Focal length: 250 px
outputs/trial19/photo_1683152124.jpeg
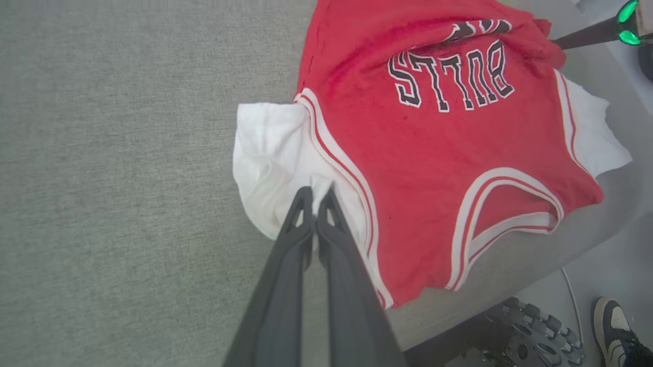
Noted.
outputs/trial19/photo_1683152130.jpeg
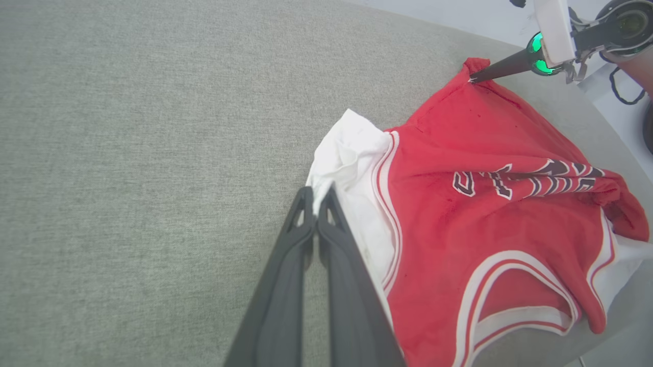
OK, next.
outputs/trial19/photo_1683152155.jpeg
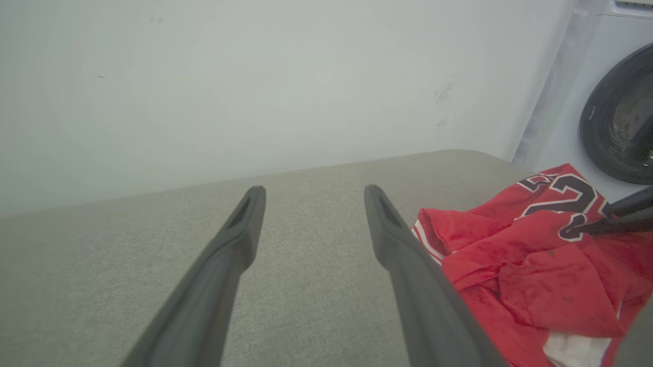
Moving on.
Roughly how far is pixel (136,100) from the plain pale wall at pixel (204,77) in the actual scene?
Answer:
roughly 129 millimetres
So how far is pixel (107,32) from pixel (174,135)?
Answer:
Somewhere around 199 millimetres.
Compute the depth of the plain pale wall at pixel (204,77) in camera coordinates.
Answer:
Around 483 millimetres.
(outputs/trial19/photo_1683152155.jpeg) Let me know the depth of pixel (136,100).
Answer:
454 millimetres or so.
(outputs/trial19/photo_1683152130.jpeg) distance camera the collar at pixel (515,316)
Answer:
The collar at pixel (515,316) sits about 201 millimetres away.
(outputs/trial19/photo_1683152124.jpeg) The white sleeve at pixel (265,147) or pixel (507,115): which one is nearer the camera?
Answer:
The white sleeve at pixel (265,147) is nearer the lens.
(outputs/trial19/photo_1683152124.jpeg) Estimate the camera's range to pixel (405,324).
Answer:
It's roughly 192 millimetres from the lens.
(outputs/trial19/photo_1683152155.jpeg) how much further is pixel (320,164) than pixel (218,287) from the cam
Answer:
by 620 millimetres
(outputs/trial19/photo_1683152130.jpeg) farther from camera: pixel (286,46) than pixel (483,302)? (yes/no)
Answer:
yes
